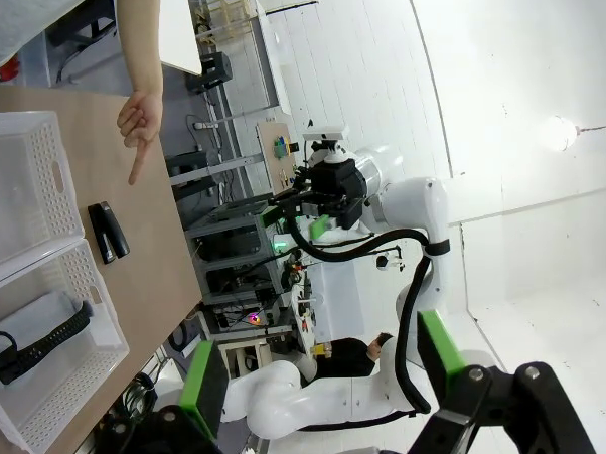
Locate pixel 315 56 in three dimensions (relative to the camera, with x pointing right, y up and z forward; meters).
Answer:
(0.140, 1.971, 3.930)

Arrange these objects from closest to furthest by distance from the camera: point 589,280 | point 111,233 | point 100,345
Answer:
point 100,345
point 111,233
point 589,280

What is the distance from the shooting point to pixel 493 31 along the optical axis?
353.9 centimetres

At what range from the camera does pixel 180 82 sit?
318.0 centimetres

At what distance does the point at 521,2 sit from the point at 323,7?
2.538 metres

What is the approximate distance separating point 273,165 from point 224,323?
1.465 meters

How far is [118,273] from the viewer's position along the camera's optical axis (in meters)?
0.689

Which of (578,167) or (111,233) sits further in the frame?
(578,167)

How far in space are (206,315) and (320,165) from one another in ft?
8.460

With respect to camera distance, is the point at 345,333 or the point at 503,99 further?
the point at 503,99

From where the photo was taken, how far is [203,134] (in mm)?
3508

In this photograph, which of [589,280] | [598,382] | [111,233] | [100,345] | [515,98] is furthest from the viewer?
[589,280]

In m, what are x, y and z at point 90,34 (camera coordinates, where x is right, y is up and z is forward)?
(-1.232, 1.107, 1.648)

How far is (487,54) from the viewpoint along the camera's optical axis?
363.3cm

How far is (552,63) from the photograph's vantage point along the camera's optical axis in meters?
3.497

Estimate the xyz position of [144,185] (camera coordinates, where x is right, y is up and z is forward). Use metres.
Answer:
(-0.395, 0.103, 0.850)

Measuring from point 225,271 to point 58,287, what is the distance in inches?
94.78

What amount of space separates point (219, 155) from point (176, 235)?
9.904 ft

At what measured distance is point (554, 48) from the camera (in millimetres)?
3433

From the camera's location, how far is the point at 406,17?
3.666m

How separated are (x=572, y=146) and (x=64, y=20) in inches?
206.07

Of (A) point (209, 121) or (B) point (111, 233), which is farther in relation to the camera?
(A) point (209, 121)

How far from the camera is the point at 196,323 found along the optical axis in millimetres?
2722
